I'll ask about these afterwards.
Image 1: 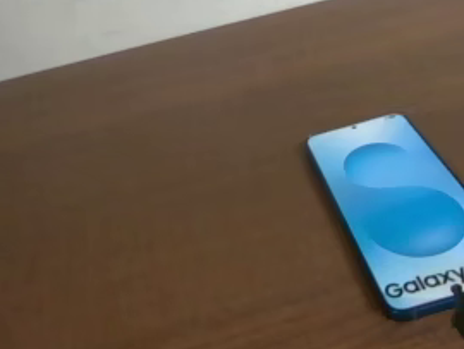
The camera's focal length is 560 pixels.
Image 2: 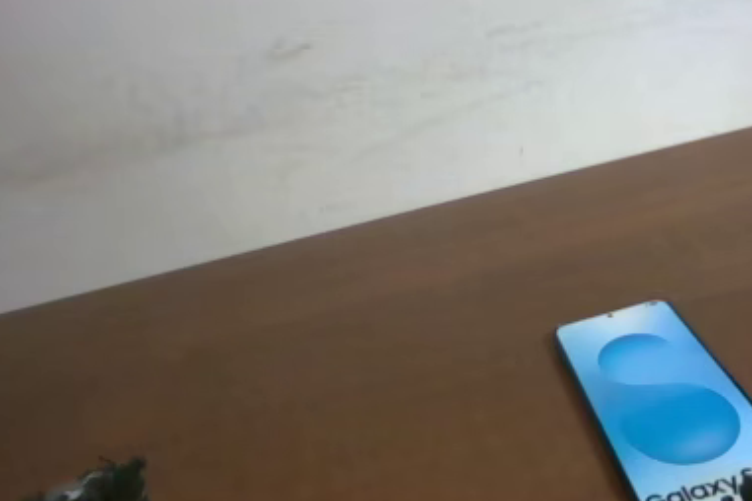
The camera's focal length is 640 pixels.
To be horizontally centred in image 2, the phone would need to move left.
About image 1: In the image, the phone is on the right.
